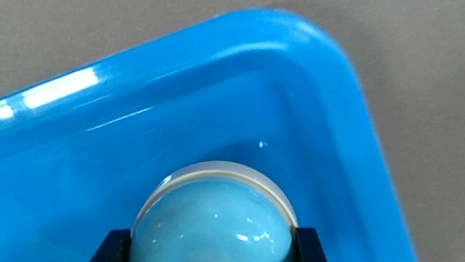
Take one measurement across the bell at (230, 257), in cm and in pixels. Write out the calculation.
Actual span ≈ 5.3 cm
Endpoints: (129, 256), (294, 259)
Apparent span = √((294 − 129)² + (259 − 256)²) = 165 px
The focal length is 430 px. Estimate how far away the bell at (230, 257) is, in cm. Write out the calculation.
Distance = focal length × actual span / apparent span = 430 × 5.3 / 165 = 13.8 cm
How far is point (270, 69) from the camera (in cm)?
17.1
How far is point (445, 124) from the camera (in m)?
0.178
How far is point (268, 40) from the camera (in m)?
0.146
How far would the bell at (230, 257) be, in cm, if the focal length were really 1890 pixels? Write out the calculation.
Distance = focal length × actual span / apparent span = 1890 × 5.3 / 165 = 60.7 cm
